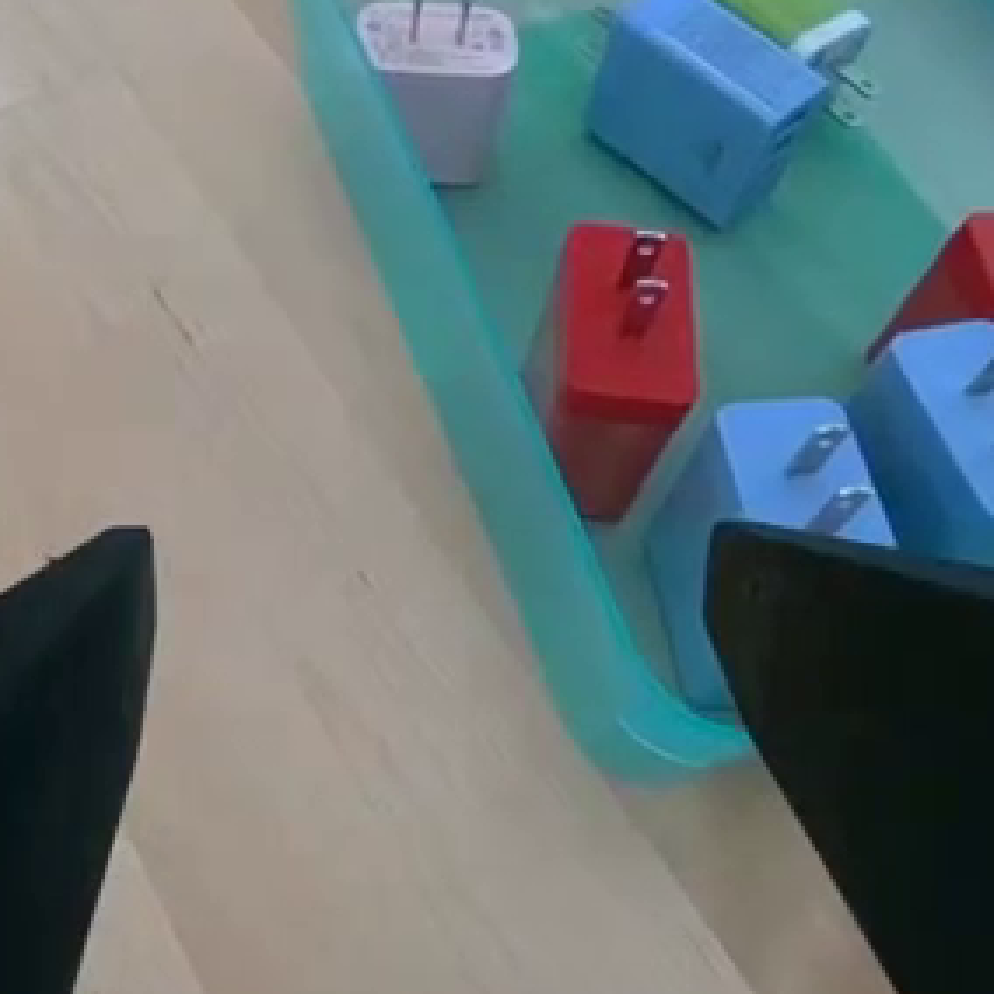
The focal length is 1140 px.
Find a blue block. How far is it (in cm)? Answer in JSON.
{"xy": [701, 99], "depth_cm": 30.5}
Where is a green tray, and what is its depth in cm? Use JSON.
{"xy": [446, 425], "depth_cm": 29.3}
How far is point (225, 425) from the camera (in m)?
0.290
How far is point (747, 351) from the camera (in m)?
0.310
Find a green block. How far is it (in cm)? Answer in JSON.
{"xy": [789, 15], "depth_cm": 33.5}
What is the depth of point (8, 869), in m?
0.072
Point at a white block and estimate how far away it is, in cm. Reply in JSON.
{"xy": [442, 89], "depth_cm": 30.3}
